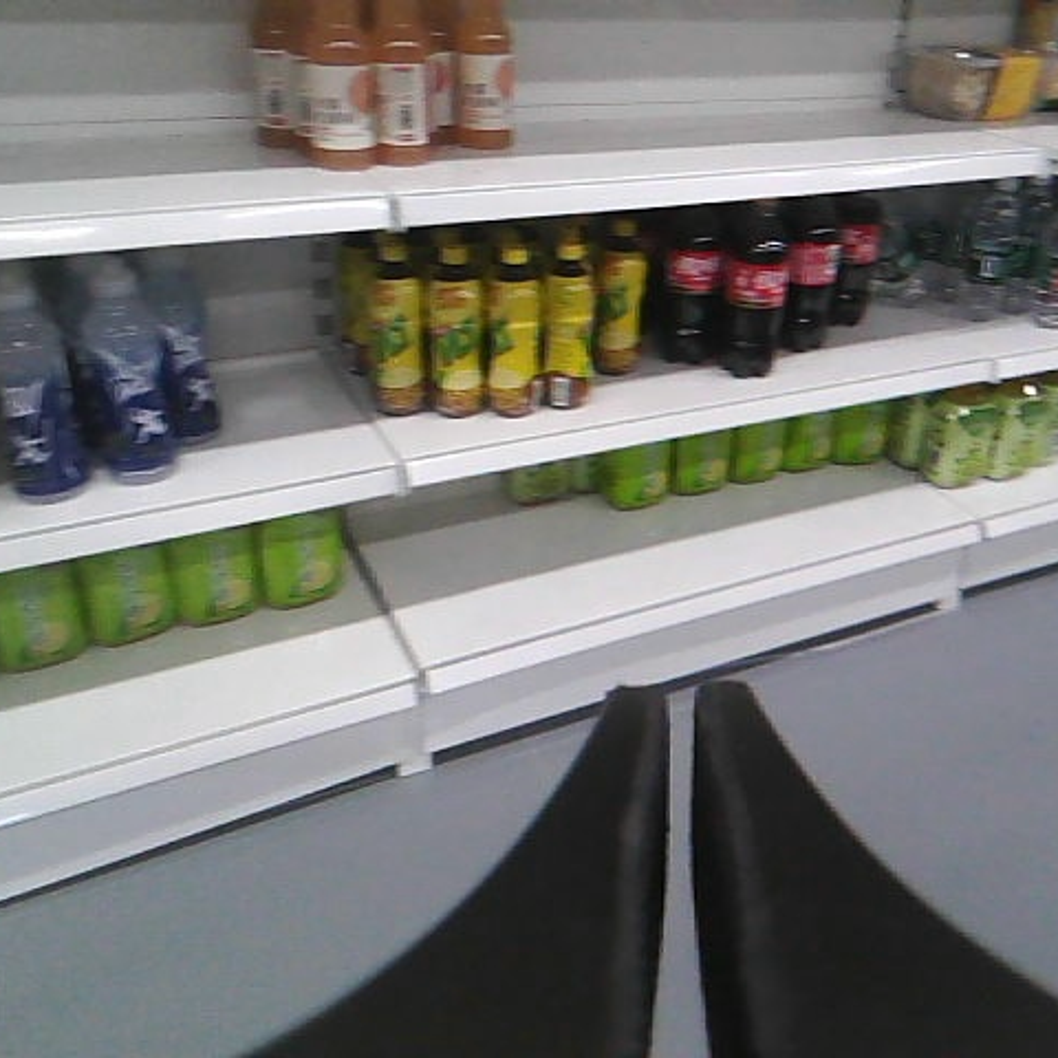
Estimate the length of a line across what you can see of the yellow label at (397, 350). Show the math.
Actual size ≈ 12.8 cm
Edge pixels: (397, 281), (397, 389)
Apparent size = 389 - 281 = 108 px
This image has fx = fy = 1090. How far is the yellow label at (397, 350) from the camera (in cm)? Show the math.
Depth = focal length × actual size / apparent size = 1090 × 12.8 / 108 = 129.2 cm
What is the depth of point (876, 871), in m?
0.087
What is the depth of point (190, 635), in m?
1.327
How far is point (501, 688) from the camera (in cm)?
138.5
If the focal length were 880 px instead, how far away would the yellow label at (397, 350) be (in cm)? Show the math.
Depth = focal length × actual size / apparent size = 880 × 12.8 / 108 = 104.3 cm
